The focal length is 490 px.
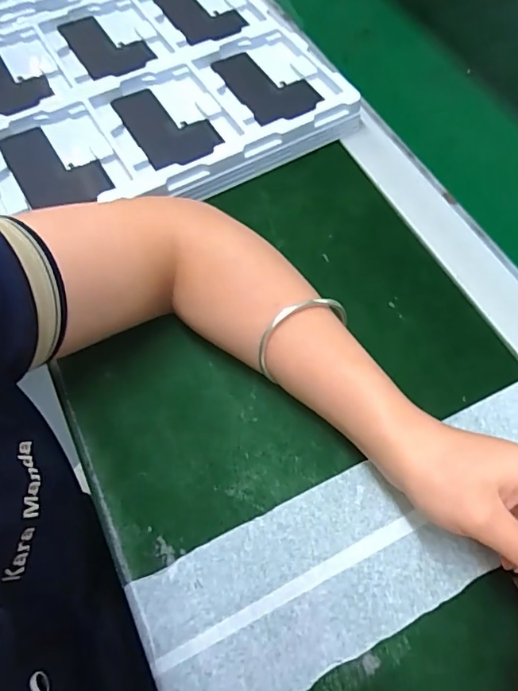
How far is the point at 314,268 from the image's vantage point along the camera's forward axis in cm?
38.9

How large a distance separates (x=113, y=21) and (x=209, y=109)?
17.8 cm

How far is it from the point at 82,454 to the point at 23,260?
130 millimetres

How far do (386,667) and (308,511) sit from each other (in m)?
0.092

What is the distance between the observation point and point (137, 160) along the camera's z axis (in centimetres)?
41.9

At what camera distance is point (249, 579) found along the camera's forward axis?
0.286 m

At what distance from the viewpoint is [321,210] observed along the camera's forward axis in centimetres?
42.0

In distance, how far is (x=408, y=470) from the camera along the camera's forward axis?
254 millimetres

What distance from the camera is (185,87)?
46.6 cm

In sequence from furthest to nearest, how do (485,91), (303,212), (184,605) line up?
(485,91)
(303,212)
(184,605)

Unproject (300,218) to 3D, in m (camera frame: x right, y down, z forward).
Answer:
(0.037, -0.106, 0.414)

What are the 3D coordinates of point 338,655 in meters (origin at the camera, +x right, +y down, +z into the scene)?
(0.044, 0.170, 0.264)

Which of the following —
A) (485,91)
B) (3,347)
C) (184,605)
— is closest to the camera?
(3,347)

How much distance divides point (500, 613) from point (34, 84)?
56.1cm

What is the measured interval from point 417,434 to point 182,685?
184 millimetres

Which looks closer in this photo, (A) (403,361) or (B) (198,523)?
(B) (198,523)

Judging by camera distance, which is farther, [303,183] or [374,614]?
[303,183]

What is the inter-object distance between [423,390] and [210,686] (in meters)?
0.218

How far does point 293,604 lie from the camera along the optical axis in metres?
0.278

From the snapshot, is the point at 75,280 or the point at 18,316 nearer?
the point at 18,316

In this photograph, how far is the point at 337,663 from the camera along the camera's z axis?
262mm

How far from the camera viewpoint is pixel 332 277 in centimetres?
38.5

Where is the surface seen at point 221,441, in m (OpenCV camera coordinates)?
(-0.023, 0.064, 0.326)
